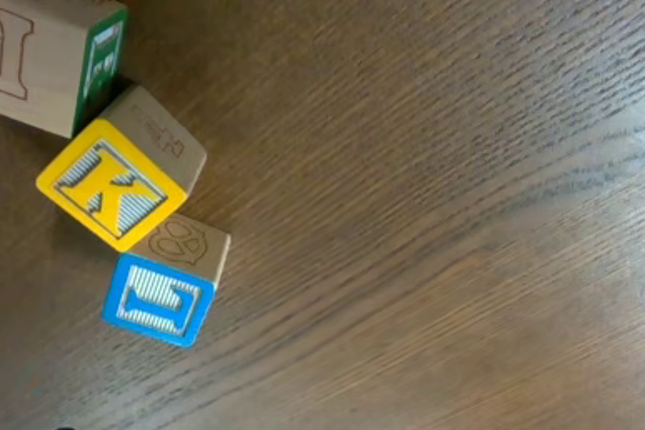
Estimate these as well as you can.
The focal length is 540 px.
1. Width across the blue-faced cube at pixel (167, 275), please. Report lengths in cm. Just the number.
2.9
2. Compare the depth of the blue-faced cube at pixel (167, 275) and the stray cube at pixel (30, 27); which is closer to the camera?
stray cube
